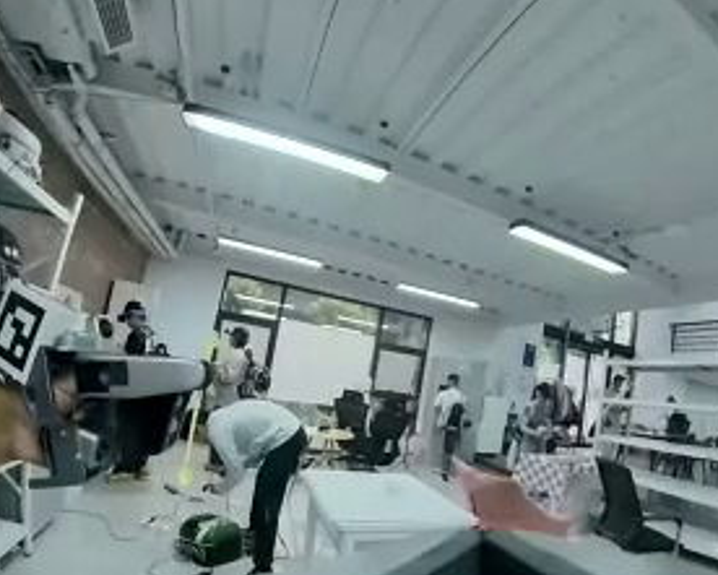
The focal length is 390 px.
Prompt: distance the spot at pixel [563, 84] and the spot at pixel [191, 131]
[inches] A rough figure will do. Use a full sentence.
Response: As the crow flies, the spot at pixel [563, 84] to the spot at pixel [191, 131] is 102 inches.

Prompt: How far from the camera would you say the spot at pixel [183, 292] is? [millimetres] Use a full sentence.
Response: Relative to the camera, the spot at pixel [183, 292] sits at a depth of 5280 millimetres.

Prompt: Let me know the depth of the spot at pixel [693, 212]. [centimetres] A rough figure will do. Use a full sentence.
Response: The estimated depth of the spot at pixel [693, 212] from the camera is 215 centimetres.

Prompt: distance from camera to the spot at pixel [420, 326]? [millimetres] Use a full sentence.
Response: The distance from the camera to the spot at pixel [420, 326] is 5083 millimetres.

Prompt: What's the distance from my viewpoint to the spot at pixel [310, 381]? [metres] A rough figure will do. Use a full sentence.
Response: The spot at pixel [310, 381] lies at roughly 5.05 metres from the camera.

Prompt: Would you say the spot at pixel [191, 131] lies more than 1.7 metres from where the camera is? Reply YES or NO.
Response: YES

